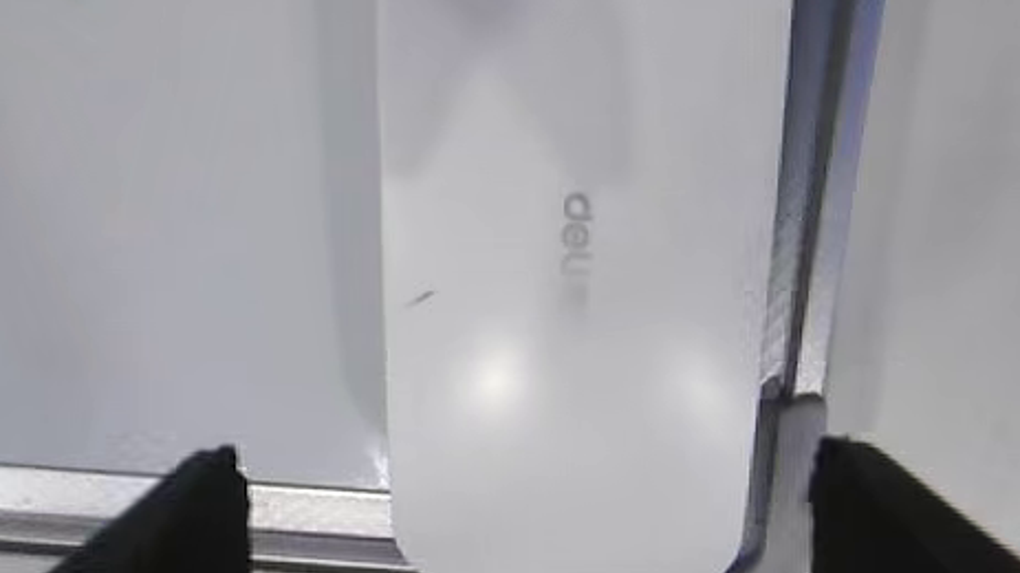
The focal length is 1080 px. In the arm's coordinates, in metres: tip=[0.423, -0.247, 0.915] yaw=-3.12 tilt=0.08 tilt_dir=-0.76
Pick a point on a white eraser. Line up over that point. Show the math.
White eraser: pixel (571, 214)
Where the gripper would land: (535, 325)
Error right in the picture ≈ 0.005 m
Error up in the picture ≈ 0.018 m
Picture right, in the arm's axes = (cos(yaw), sin(yaw)) = (cos(-3.12), sin(-3.12)) = (-1.000, -0.022)
Picture up, in the arm's axes = (-sin(yaw), cos(yaw)) = (0.022, -1.000)
Move = error right × picture right + error up × picture up = 0.005 × (-1.000, -0.022) + 0.018 × (0.022, -1.000) = (-0.005, -0.018) m
New position = tip + move = (0.423, -0.247) + (-0.005, -0.018) = (0.418, -0.265) m
Distance to move = √((-0.005)² + (-0.018)²) = 0.019 m
Already lined up (within 0.02 m)? 0.019 < 0.02, so yes
